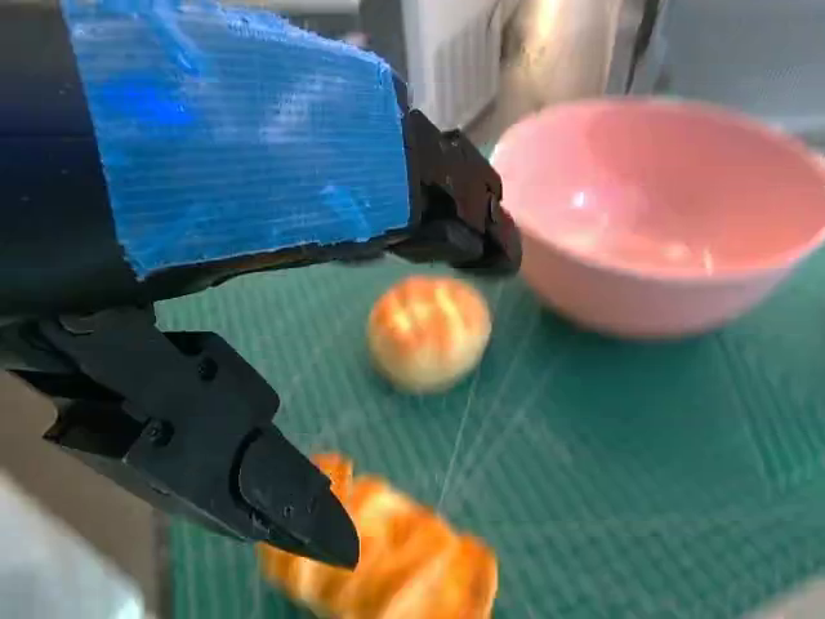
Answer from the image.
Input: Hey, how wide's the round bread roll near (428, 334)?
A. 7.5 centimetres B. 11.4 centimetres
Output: A. 7.5 centimetres
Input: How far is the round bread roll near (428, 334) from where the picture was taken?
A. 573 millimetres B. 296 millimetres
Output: B. 296 millimetres
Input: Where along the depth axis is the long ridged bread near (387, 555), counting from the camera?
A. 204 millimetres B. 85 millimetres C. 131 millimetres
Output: A. 204 millimetres
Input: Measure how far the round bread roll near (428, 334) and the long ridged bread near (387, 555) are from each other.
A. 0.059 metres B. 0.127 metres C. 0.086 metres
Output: B. 0.127 metres
